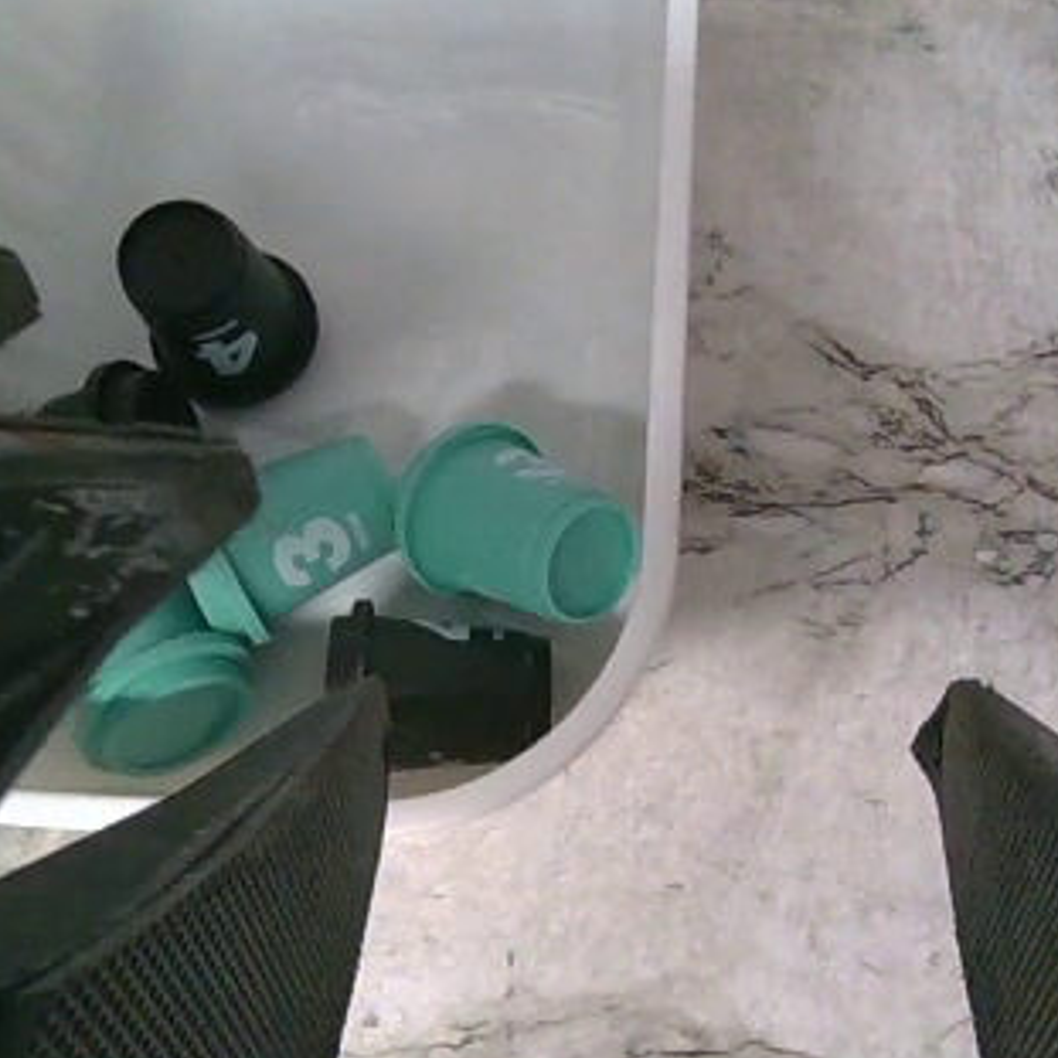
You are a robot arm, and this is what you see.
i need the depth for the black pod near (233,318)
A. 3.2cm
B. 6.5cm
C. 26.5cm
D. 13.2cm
C
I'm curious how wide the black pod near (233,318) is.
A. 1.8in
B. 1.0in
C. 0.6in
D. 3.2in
A
